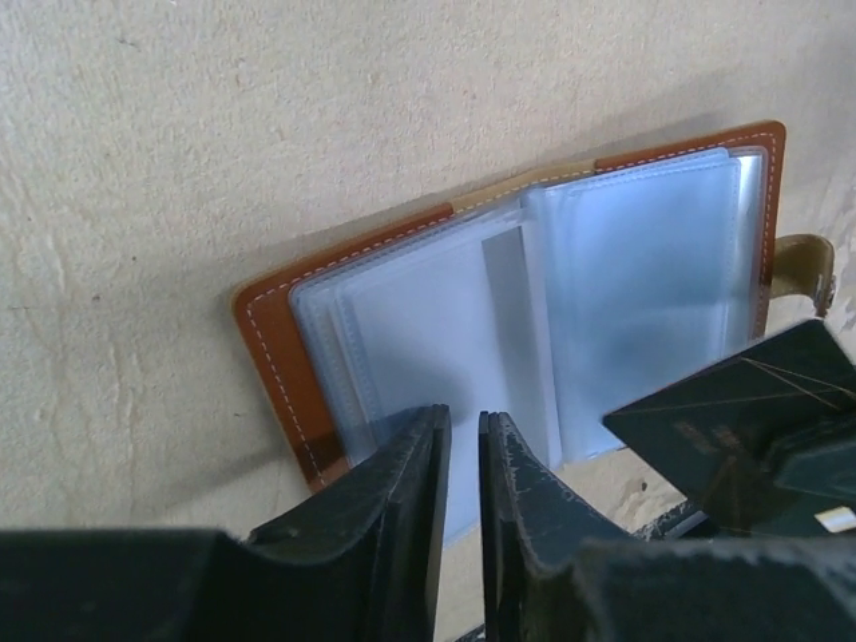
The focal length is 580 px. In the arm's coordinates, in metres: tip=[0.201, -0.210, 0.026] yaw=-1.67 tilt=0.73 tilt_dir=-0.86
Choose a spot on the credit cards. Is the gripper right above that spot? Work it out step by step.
Credit cards: at (733, 408)
Where the gripper would land: (426, 390)
Error right in the picture ≈ 0.047 m
Error up in the picture ≈ 0.011 m, ignoring height (the point only appears below the landing spot because of the viewpoint)
Picture right, in the arm's axes = (cos(yaw), sin(yaw)) = (cos(-1.67), sin(-1.67)) = (-0.099, -0.995)
Picture up, in the arm's axes = (-sin(yaw), cos(yaw)) = (0.995, -0.099)
Move = error right × picture right + error up × picture up = 0.047 × (-0.099, -0.995) + 0.011 × (0.995, -0.099) = (0.006, -0.048) m
New position = tip + move = (0.201, -0.210) + (0.006, -0.048) = (0.207, -0.258) m
Length of the move = √(0.006² + (-0.048)²) = 0.048 m
Lined up (within 0.02 m)? 0.048 ≥ 0.02, so no
